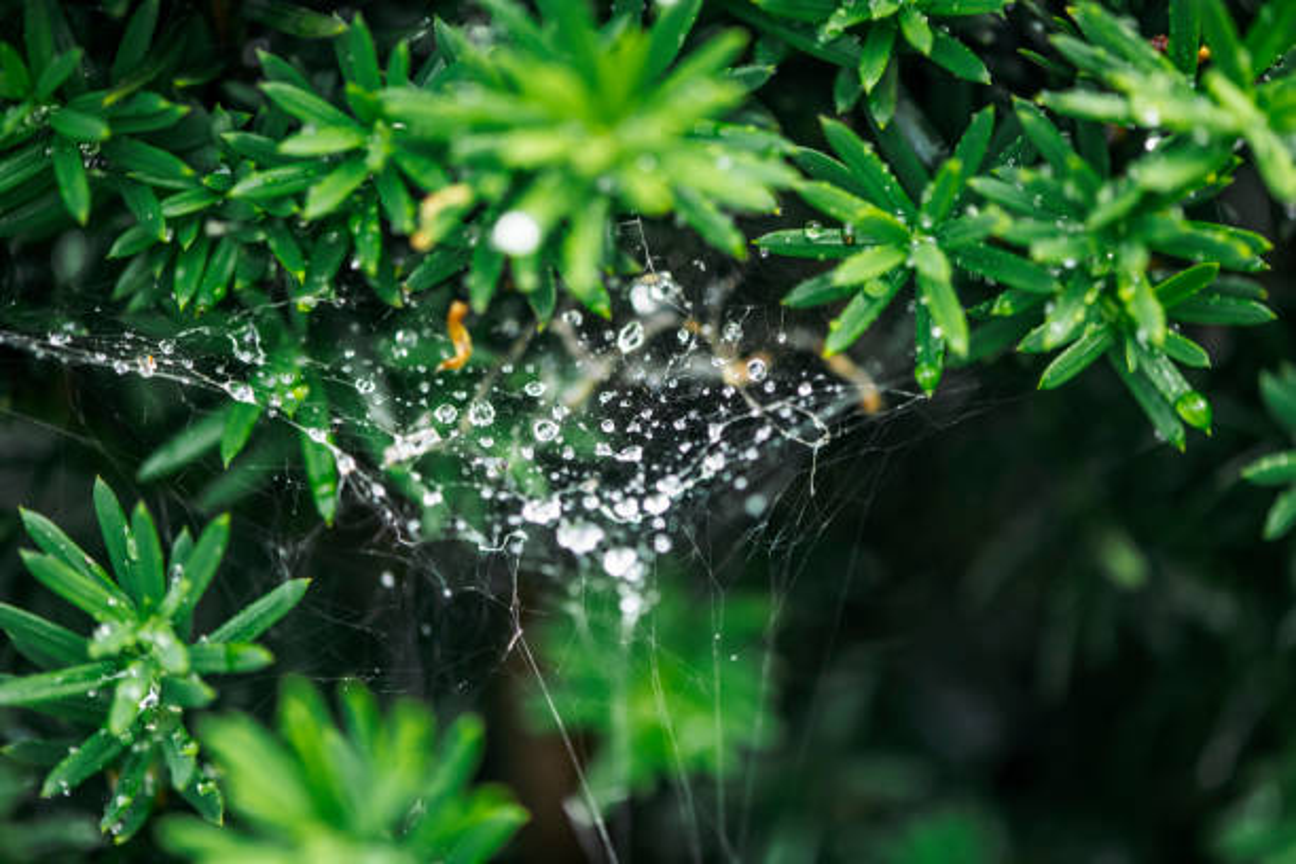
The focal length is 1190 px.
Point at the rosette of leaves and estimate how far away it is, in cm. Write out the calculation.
Location: (1117, 265)
Opposite edges: (1019, 100), (1210, 426)
Apparent span = √((1210 − 1019)² + (426 − 100)²) = 378 px
True span ≈ 6.0 cm
Depth = focal length × true span ÷ apparent span = 1190 × 6.0 ÷ 378 = 18.9 cm
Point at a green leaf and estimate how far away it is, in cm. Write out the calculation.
Location: (115, 534)
Opposite edges: (98, 477), (132, 594)
Apparent span = √((132 − 98)² + (594 − 477)²) = 122 px
True span ≈ 2.0 cm
Depth = focal length × true span ÷ apparent span = 1190 × 2.0 ÷ 122 = 19.5 cm
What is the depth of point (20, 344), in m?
0.246
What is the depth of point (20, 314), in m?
0.242
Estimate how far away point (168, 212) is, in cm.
20.2
